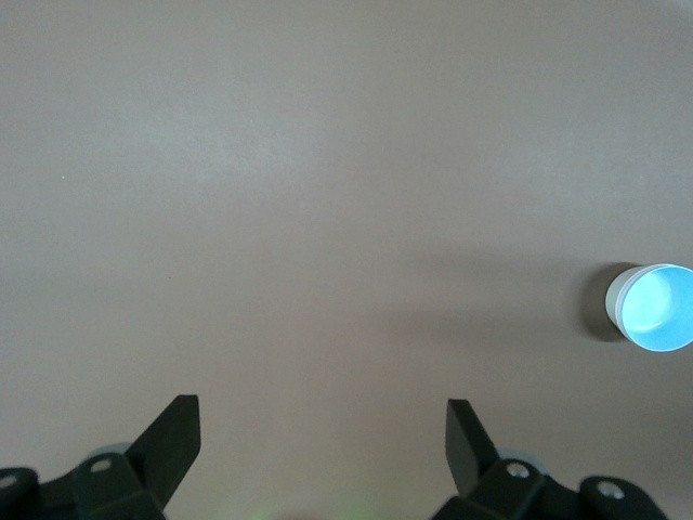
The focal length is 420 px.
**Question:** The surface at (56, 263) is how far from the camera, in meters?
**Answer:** 0.613 m

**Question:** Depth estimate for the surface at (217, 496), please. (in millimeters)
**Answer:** 657 mm

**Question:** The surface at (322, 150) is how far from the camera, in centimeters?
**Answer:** 58.7 cm

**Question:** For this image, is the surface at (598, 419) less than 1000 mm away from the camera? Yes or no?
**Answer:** Yes

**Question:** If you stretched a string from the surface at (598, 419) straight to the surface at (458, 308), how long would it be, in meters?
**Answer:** 0.278 m

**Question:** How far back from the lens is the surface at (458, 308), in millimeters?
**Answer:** 613 mm

